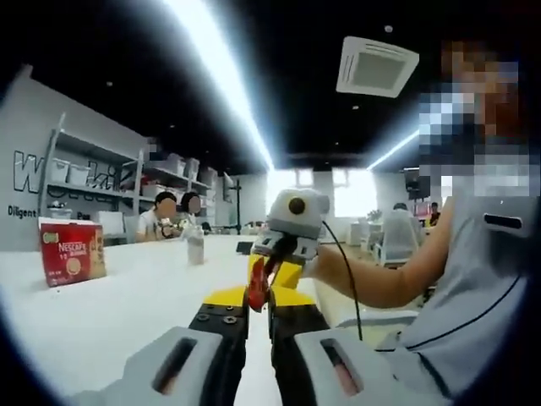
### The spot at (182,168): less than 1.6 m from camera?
nope

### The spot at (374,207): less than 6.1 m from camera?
yep

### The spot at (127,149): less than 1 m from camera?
nope

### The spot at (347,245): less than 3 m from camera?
nope

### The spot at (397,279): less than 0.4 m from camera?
yep

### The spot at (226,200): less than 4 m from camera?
yep

